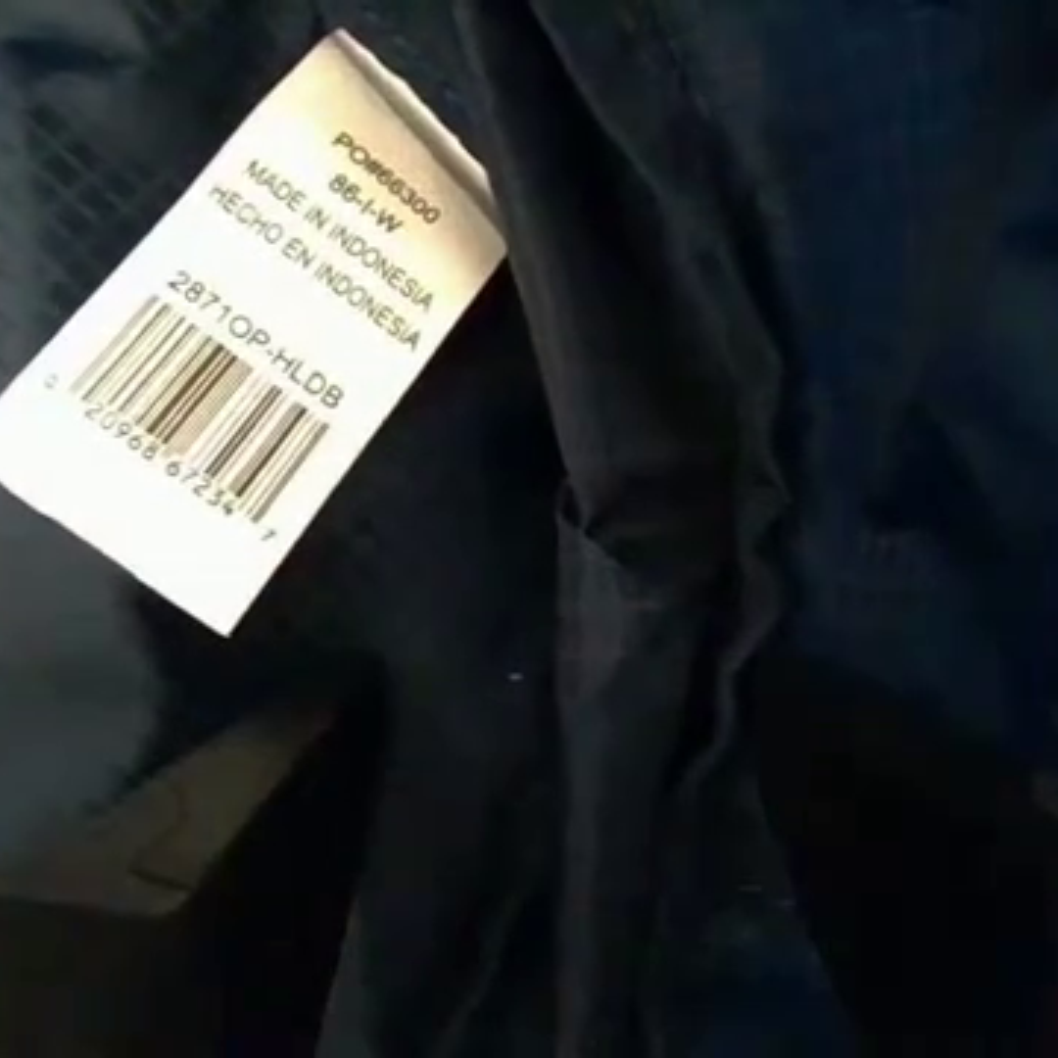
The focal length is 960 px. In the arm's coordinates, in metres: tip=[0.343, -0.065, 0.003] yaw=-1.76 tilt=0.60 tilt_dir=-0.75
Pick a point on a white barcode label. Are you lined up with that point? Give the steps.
White barcode label: at (230, 324)
Going straight down, the gripper lands at: (573, 703)
Gap right in the picture ≈ -0.041 m
Gap up in the picture ≈ 0.037 m
Picture right, in the arm's axes = (cos(yaw), sin(yaw)) = (cos(-1.76), sin(-1.76)) = (-0.188, -0.982)
Picture up, in the arm's axes = (-sin(yaw), cos(yaw)) = (0.982, -0.188)
Move = gap right × picture right + gap up × picture up = -0.041 × (-0.188, -0.982) + 0.037 × (0.982, -0.188) = (0.044, 0.033) m
Goal = tip + move = (0.343, -0.065) + (0.044, 0.033) = (0.387, -0.032) m
Length of the move = √(0.044² + 0.033²) = 0.055 m
Lined up (within 0.02 m)? 0.055 ≥ 0.02, so no
